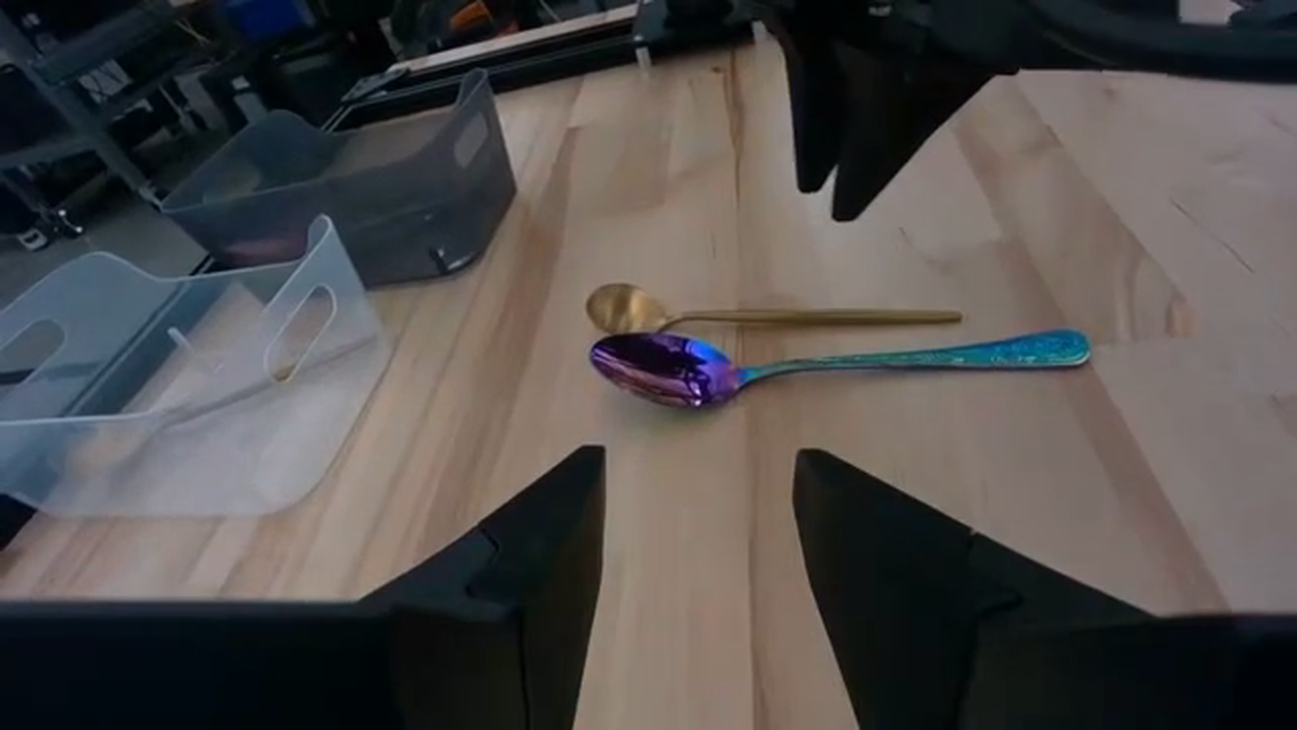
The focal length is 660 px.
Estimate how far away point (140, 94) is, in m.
3.168
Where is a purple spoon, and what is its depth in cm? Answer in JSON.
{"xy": [663, 366], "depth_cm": 28.5}
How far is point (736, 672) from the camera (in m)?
0.211
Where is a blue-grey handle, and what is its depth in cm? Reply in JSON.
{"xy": [1056, 347], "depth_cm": 26.7}
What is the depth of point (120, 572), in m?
0.306
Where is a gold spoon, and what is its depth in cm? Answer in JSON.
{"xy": [623, 311], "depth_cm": 32.9}
